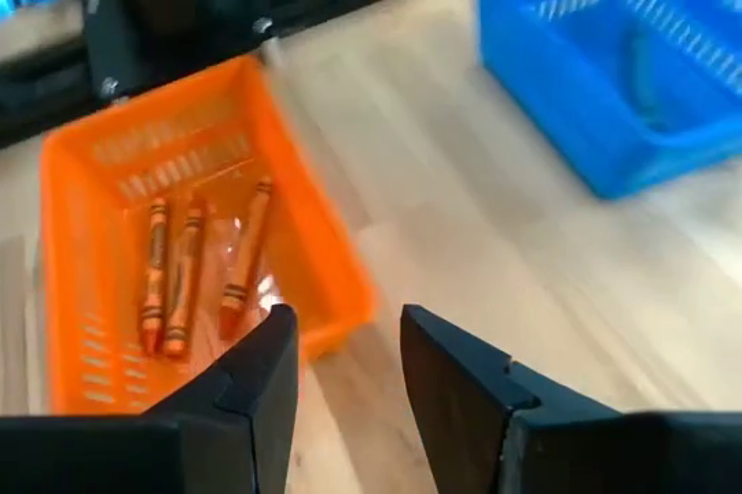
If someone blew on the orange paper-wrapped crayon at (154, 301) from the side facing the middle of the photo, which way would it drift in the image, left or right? Left.
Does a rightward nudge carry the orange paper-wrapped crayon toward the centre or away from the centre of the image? Toward the centre.
